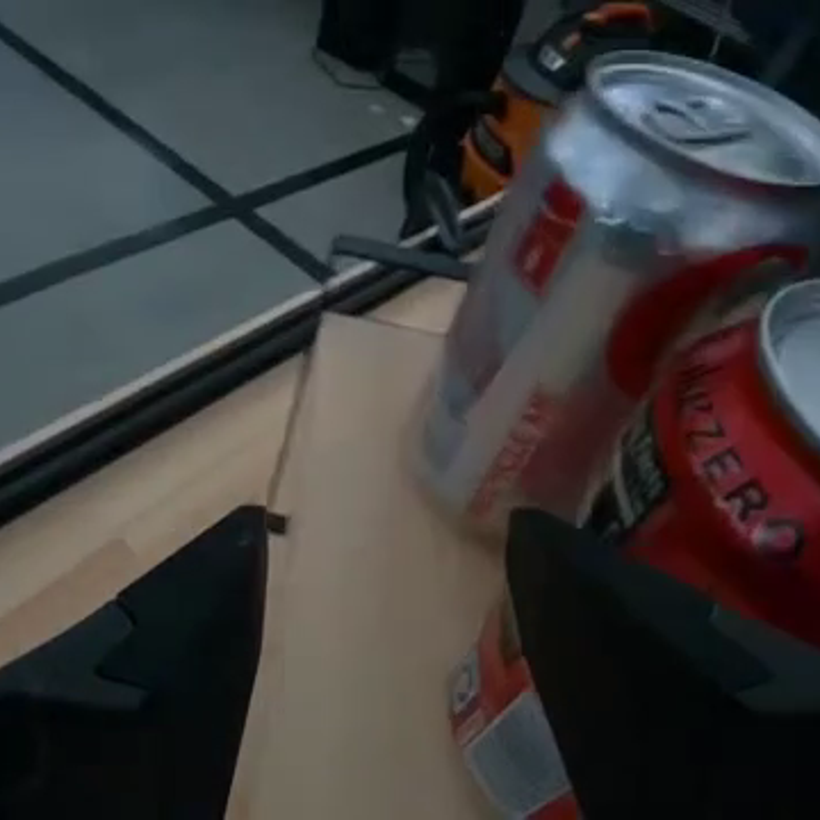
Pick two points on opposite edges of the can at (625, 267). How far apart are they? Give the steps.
Actual size ≈ 12.5 cm
Edges: (463, 512), (749, 82)
Size in pixels = √((749 - 463)² + (512 - 82)²) = 516 px
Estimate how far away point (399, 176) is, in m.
2.326
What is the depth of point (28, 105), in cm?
216.6
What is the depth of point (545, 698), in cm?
9.3
